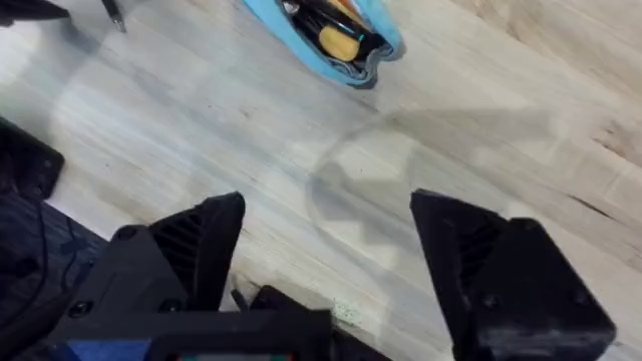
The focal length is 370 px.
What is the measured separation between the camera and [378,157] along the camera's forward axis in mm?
411

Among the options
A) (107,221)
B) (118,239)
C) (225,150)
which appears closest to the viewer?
(118,239)

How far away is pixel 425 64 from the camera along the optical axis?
387 mm

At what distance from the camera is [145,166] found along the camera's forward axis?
17.76 inches

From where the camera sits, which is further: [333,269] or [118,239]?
[333,269]

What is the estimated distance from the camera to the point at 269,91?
16.33 inches

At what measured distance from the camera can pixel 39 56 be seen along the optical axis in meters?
0.445

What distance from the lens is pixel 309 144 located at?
0.419 m

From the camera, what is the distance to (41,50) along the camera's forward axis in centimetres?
44.4

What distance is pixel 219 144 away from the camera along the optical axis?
1.422 ft

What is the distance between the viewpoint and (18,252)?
5.116 ft

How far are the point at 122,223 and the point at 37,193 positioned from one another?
0.113 m

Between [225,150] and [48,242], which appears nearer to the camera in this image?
[225,150]

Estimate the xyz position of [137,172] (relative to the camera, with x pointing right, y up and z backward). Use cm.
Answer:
(-23.2, 0.3, -45.4)

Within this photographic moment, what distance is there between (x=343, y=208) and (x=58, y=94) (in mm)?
376

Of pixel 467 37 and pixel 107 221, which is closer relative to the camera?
pixel 467 37

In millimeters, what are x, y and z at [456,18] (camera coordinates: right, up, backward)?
(135, 161, -375)

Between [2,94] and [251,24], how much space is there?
33.5cm

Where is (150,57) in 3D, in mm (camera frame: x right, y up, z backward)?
(-203, 137, -427)

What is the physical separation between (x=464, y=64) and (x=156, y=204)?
15.48 inches

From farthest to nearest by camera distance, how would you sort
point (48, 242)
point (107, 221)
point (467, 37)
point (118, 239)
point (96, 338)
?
point (48, 242), point (107, 221), point (467, 37), point (118, 239), point (96, 338)

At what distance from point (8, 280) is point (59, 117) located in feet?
5.357

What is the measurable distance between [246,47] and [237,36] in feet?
0.052
